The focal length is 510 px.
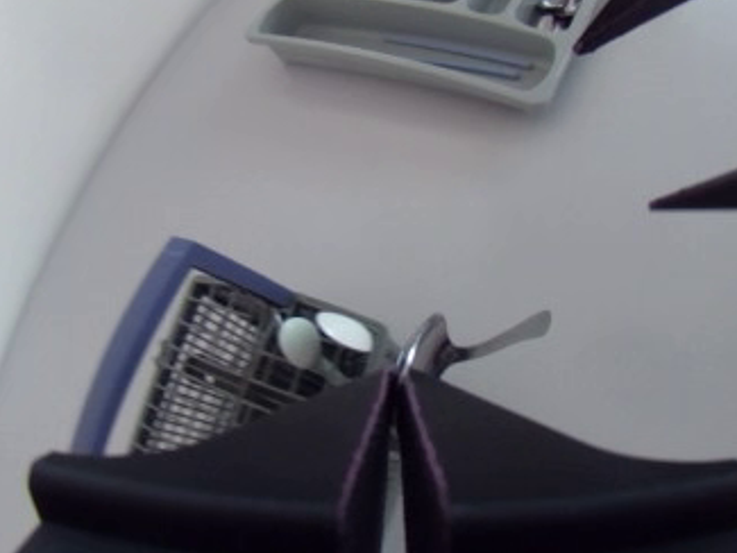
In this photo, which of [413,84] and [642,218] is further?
[413,84]

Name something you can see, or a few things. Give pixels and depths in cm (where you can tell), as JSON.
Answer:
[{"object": "basket", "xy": [193, 343], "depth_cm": 31.3}, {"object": "utensil", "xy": [522, 329]}]

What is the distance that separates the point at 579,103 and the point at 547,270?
6.62 inches

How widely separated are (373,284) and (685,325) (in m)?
0.25

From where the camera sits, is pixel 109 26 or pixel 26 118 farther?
pixel 109 26

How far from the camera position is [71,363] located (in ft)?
1.72

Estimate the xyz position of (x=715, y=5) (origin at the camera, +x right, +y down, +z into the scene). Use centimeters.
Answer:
(37.1, -28.8, 40.2)

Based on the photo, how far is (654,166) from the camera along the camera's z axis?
1.208ft

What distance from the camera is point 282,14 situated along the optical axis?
56.0 centimetres

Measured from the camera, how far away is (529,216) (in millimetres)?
394

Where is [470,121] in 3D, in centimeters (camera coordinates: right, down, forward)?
(9.3, -14.3, 45.1)

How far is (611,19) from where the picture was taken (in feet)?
0.49

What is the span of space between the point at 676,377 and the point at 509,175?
213 mm

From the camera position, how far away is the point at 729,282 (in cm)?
31.2

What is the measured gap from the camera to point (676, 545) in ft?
0.12

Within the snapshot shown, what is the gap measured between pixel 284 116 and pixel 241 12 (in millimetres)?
279

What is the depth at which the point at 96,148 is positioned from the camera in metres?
0.67

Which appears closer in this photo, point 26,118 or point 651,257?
point 651,257
